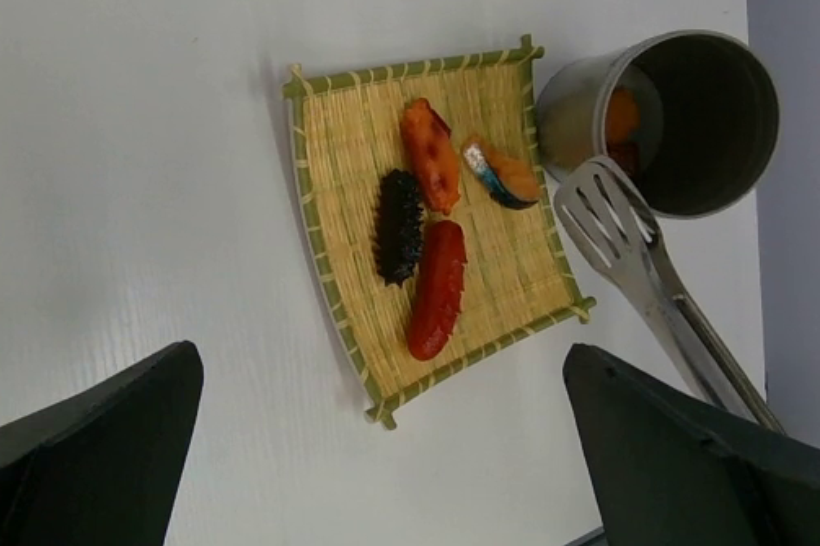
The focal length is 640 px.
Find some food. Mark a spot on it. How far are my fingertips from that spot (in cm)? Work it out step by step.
Where the fingertips would meet: pixel (387, 361), depth ≈ 14.9 cm
Food: pixel (442, 276), depth ≈ 41.6 cm
Ahead = object depth − fingertip depth = 41.6 − 14.9 = 26.7 cm
Right of the fingertips ≈ 3.3 cm
Down from the fingertips ≈ -2.1 cm
Straight-line distance = √(ahead² + right² + down²) = √(26.7² + 3.3² + (-2.1)²) = 27.0 cm
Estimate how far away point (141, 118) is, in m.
0.329
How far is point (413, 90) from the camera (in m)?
0.425
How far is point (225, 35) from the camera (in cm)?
35.5
